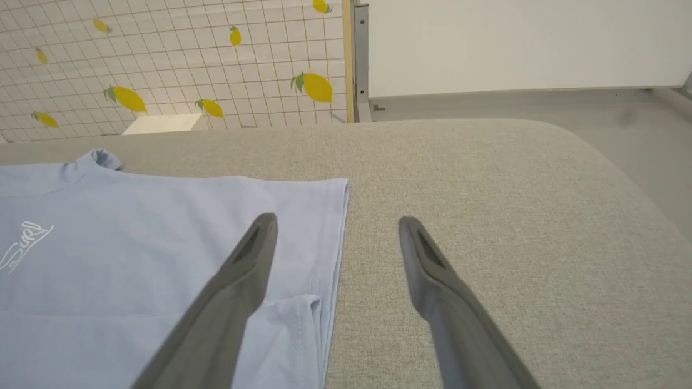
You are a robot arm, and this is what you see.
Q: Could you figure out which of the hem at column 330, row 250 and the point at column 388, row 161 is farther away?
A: point at column 388, row 161
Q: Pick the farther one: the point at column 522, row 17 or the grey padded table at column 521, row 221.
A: point at column 522, row 17
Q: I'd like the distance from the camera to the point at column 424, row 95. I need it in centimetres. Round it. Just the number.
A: 111
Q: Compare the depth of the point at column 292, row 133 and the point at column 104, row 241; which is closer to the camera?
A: point at column 104, row 241
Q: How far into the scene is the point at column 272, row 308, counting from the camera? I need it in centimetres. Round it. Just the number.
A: 23
